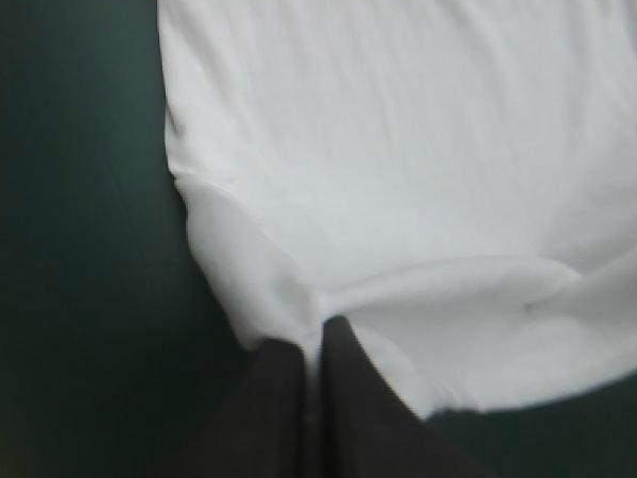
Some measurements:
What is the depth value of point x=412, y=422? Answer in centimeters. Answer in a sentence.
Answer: The estimated depth of point x=412, y=422 from the camera is 8 centimeters.
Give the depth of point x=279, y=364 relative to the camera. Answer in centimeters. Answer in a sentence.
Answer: In this image, the depth of point x=279, y=364 is roughly 9 centimeters.
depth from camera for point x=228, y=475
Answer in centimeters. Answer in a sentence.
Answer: The z-distance from the camera to point x=228, y=475 is 6 centimeters.
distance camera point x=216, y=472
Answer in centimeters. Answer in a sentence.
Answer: From the lens, point x=216, y=472 is about 6 centimeters away.
